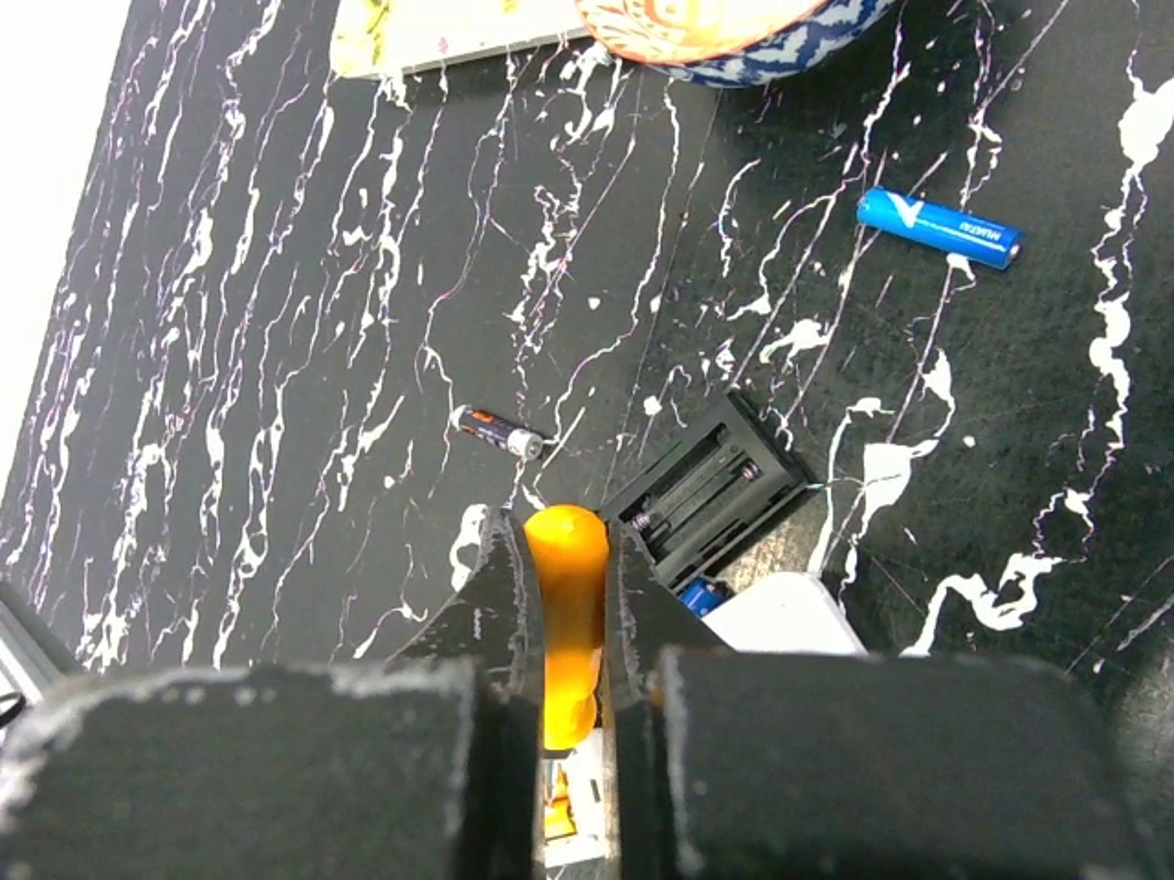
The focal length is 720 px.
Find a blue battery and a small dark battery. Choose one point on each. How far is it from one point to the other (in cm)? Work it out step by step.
Blue battery: at (987, 242), depth: about 18.4 cm
Small dark battery: at (499, 431), depth: about 27.3 cm
Difference across the image: about 14.5 cm
Depth difference = 27.3 - 18.4 = 8.9 cm
Straight-line distance = sqrt(difference across the image^2 + depth difference^2) = sqrt(14.5^2 + 8.9^2) = 17.0 cm
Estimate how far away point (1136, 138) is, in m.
0.177
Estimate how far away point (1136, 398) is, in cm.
17.0
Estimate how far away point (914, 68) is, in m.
0.211
